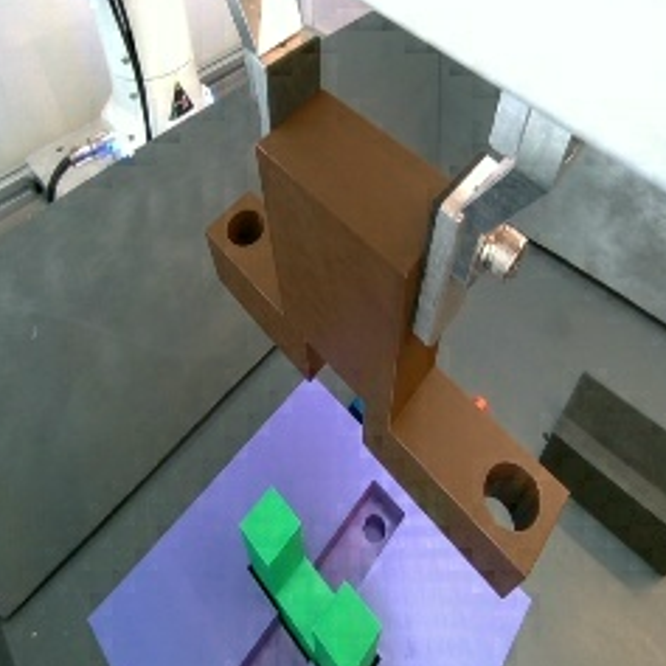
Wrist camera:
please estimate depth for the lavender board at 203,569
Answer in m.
Depth: 0.334 metres.

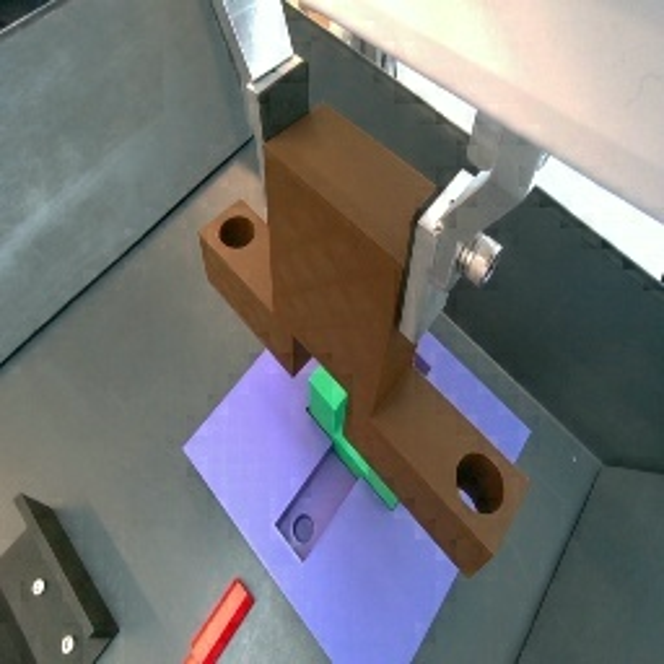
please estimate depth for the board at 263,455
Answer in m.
Depth: 0.366 metres.

